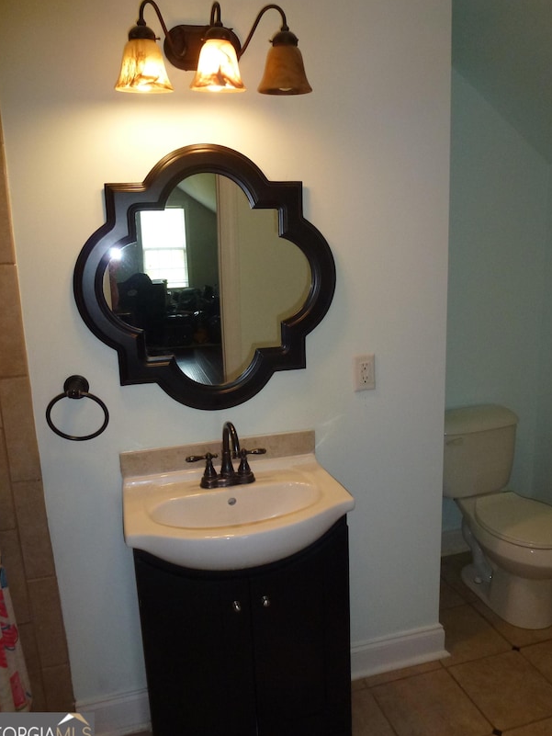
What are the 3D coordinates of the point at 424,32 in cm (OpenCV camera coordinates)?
(45, -101, 162)

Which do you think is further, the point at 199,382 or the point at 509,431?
the point at 509,431

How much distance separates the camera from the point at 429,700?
1843 mm

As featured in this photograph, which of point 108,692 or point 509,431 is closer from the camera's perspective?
point 108,692

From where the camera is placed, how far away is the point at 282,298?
167cm

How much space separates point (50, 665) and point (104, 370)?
94 cm

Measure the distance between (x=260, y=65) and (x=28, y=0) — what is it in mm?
603

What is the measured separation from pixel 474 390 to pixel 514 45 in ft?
4.60

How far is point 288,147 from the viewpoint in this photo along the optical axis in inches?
61.7

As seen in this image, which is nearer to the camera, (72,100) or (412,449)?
(72,100)

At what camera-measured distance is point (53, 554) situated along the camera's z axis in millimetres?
1614

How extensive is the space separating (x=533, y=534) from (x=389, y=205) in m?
1.36

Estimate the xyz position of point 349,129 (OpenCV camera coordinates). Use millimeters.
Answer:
(220, -714, 1611)

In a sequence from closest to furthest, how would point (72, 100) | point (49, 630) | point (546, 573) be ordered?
point (72, 100) → point (49, 630) → point (546, 573)

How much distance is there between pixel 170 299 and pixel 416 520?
1.16 m

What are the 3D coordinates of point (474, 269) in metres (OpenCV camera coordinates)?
(0.89, -0.44, 2.42)

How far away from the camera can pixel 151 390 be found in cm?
159

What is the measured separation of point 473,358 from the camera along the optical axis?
2.51 m

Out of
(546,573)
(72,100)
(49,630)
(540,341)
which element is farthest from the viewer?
(540,341)

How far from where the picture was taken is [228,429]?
1.55 metres

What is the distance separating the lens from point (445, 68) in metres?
1.66

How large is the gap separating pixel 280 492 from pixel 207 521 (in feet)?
0.75

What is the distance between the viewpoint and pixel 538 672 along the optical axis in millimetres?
1947
